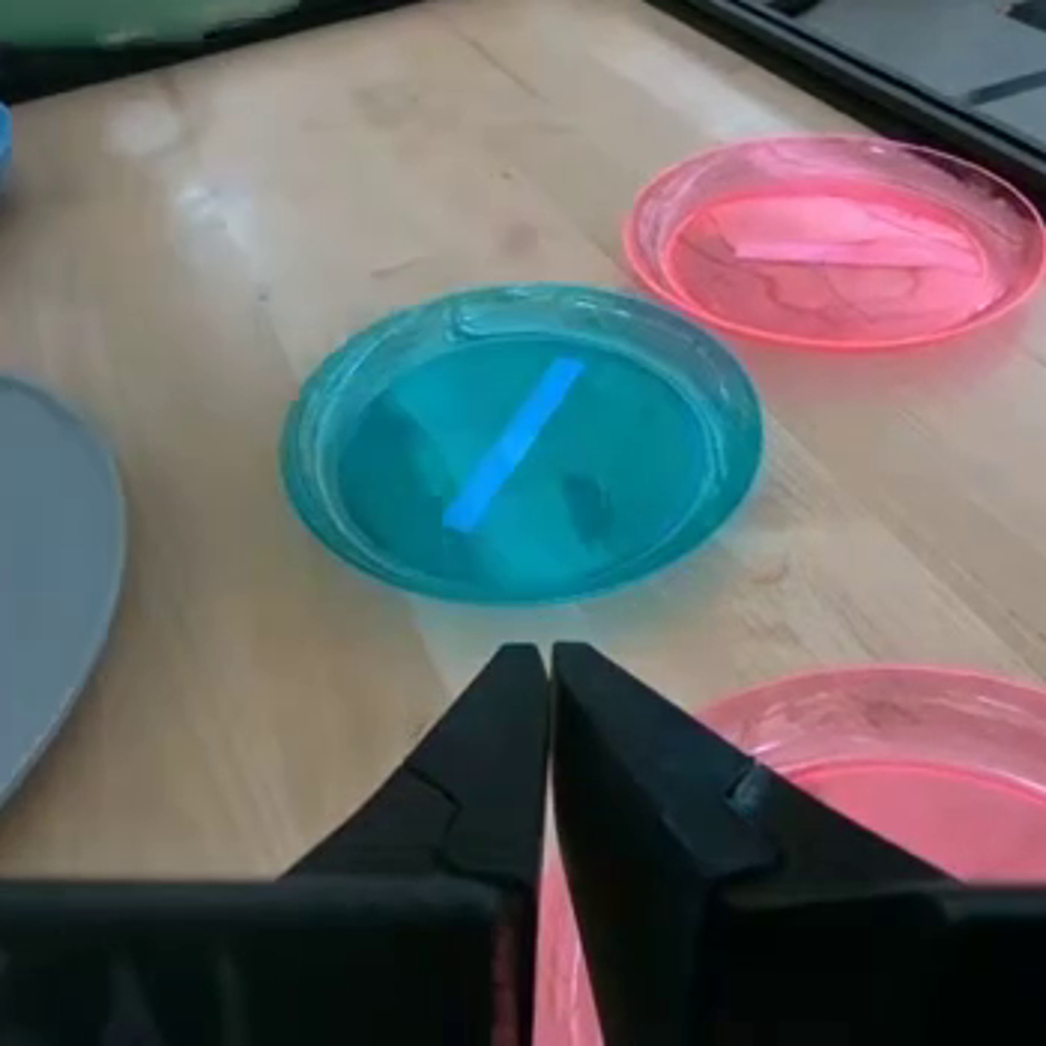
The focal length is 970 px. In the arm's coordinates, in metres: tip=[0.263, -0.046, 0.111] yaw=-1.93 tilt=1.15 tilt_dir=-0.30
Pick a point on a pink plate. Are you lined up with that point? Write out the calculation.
Pink plate: at (951, 793)
Where the gripper would land if it went straight down: (575, 1039)
Error right in the picture ≈ 0.093 m
Error up in the picture ≈ 0.050 m
Picture right, in the arm's axes = (cos(yaw), sin(yaw)) = (cos(-1.93), sin(-1.93)) = (-0.352, -0.936)
Picture up, in the arm's axes = (-sin(yaw), cos(yaw)) = (0.936, -0.352)
Move = error right · picture right + error up · picture up = 0.093 · (-0.352, -0.936) + 0.050 · (0.936, -0.352) = (0.014, -0.105) m
New position = tip + move = (0.263, -0.046) + (0.014, -0.105) = (0.277, -0.151) m
Length of the move = √(0.014² + (-0.105)²) = 0.106 m
Lined up (within 0.02 m)? 0.106 ≥ 0.02, so no
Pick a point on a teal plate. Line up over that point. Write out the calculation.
Teal plate: at (384, 449)
Where the gripper would land if it went straight down: (575, 1039)
Error right in the picture ≈ -0.049 m
Error up in the picture ≈ 0.189 m
Picture right, in the arm's axes = (cos(yaw), sin(yaw)) = (cos(-1.93), sin(-1.93)) = (-0.352, -0.936)
Picture up, in the arm's axes = (-sin(yaw), cos(yaw)) = (0.936, -0.352)
Move = error right · picture right + error up · picture up = -0.049 · (-0.352, -0.936) + 0.189 · (0.936, -0.352) = (0.194, -0.021) m
New position = tip + move = (0.263, -0.046) + (0.194, -0.021) = (0.457, -0.067) m
Length of the move = √(0.194² + (-0.021)²) = 0.195 m
Lined up before moving (within 0.02 m)? 0.195 ≥ 0.02, so no
